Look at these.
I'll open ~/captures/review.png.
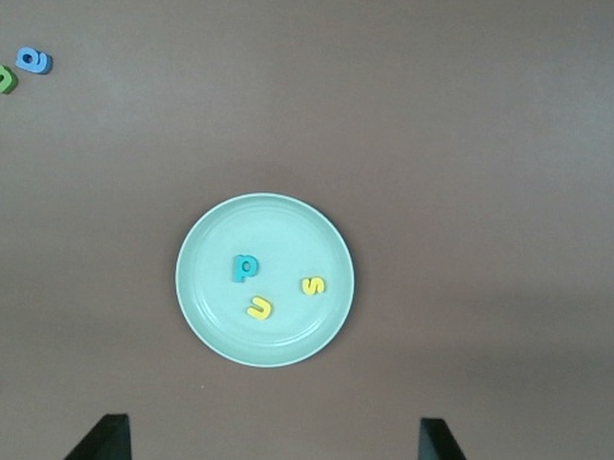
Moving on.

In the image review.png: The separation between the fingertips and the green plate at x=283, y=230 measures 400 millimeters.
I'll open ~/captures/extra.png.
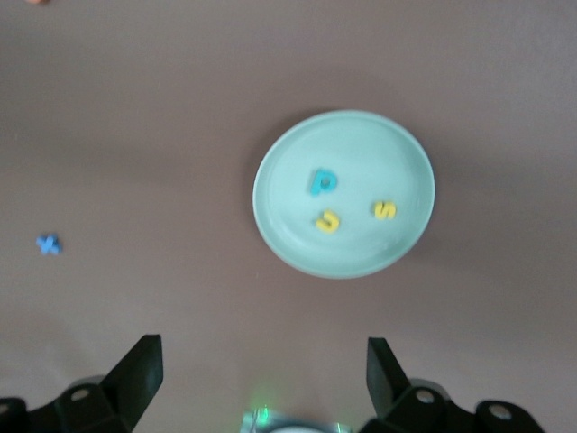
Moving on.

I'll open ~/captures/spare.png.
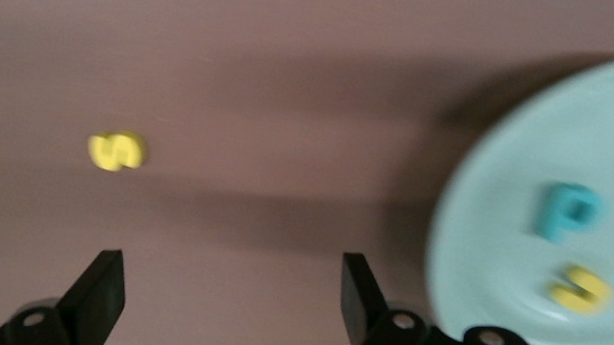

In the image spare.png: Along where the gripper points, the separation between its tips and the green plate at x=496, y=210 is 61 millimeters.
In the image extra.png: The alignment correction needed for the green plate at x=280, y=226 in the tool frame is 1 millimeter to the right and 19 millimeters up.
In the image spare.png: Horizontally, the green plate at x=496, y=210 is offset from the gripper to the right.
